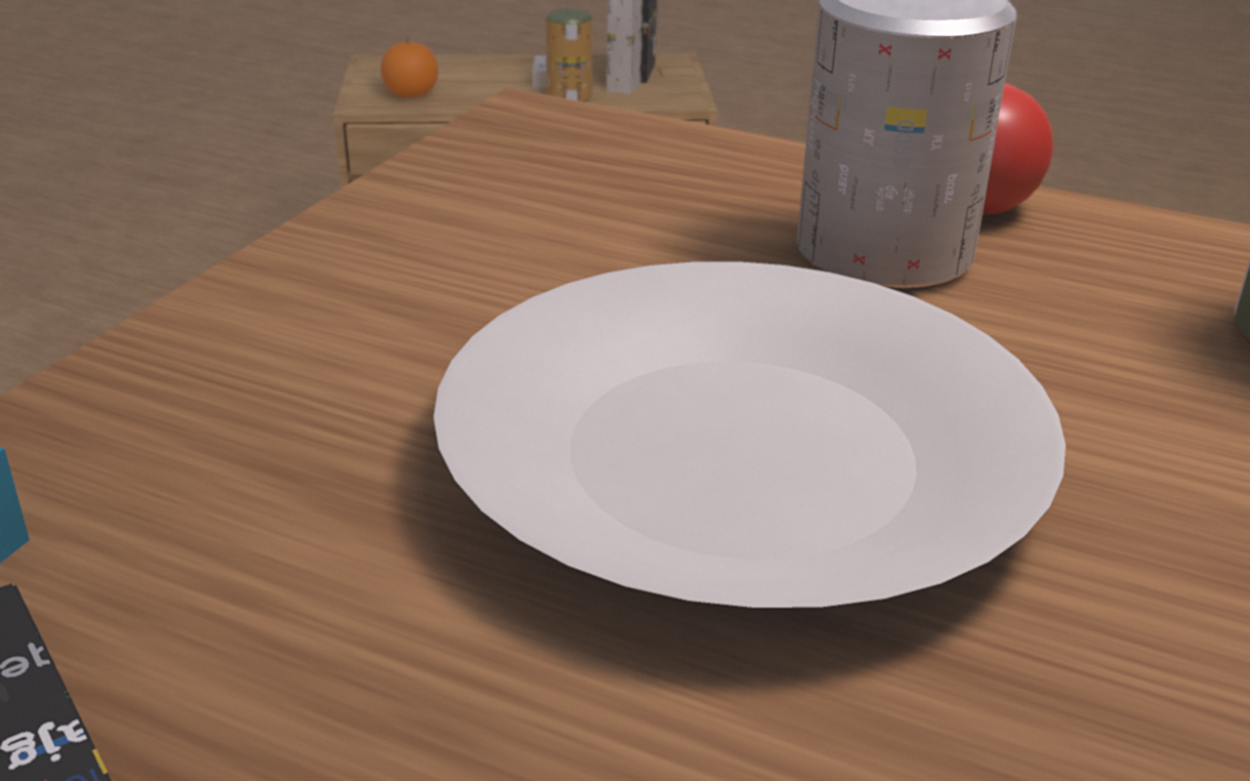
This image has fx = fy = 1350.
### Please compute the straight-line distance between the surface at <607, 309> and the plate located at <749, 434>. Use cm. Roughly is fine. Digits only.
8

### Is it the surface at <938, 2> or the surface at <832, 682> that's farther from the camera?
surface at <938, 2>

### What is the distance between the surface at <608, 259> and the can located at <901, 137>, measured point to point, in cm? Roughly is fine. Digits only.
13

